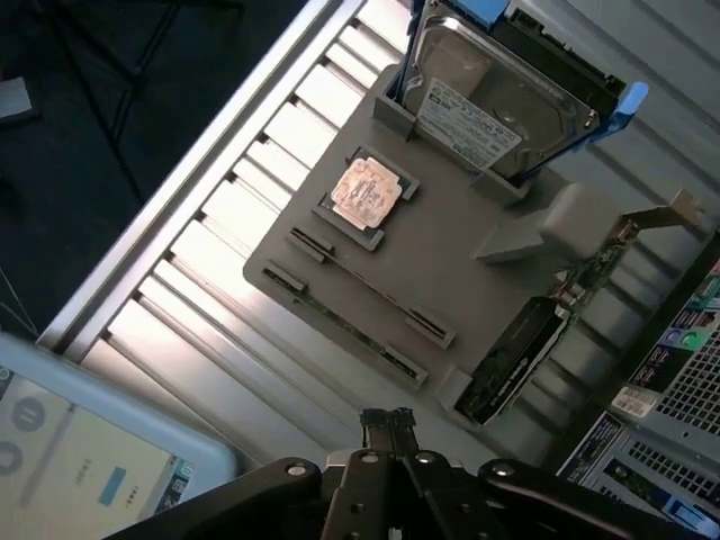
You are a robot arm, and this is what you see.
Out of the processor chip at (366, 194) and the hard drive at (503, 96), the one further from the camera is the processor chip.
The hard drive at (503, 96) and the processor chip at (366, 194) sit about 5 inches from each other.
